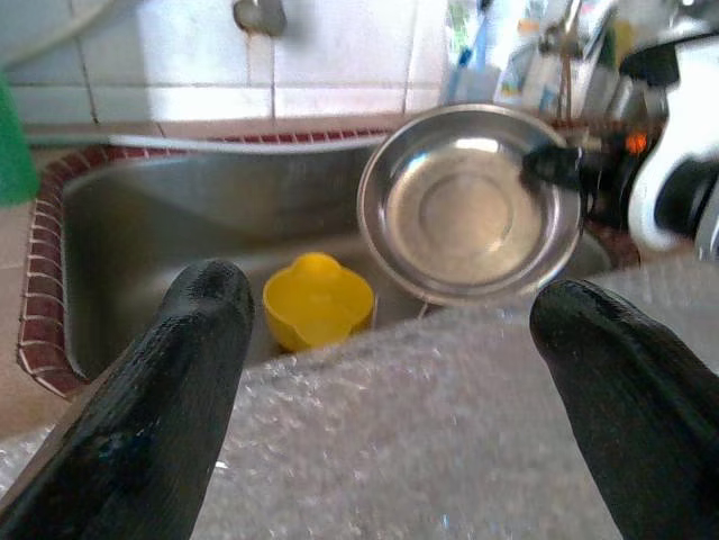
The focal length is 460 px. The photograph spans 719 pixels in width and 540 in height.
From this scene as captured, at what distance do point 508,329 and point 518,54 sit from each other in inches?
19.62

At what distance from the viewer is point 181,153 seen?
0.430 m

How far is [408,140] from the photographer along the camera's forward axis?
401mm

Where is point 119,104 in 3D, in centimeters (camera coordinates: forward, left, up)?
(45.2, 24.7, 16.9)

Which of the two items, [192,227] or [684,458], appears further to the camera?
[192,227]

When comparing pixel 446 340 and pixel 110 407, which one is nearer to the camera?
pixel 110 407

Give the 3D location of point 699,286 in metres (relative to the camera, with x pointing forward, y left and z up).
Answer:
(0.281, -0.208, -0.009)

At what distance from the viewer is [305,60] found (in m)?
0.528

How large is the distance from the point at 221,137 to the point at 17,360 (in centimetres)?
31.8

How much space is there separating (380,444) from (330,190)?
406 mm

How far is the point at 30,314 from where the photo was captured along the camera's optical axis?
22.1cm

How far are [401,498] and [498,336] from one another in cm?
9.4

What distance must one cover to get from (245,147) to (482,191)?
0.236 meters

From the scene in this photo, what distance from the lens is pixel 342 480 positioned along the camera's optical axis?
0.148 m

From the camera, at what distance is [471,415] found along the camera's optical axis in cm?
17.5

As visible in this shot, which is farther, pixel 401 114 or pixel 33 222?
pixel 401 114

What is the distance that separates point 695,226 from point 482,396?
0.169m

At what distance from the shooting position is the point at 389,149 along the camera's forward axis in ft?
1.308

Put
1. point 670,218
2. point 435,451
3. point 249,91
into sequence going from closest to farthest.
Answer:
point 435,451 → point 670,218 → point 249,91

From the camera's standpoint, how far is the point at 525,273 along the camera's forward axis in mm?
364

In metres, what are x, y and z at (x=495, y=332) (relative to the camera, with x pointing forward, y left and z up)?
(0.215, -0.062, -0.029)

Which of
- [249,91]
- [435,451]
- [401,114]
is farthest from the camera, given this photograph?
[401,114]

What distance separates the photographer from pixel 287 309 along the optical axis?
1.395 ft
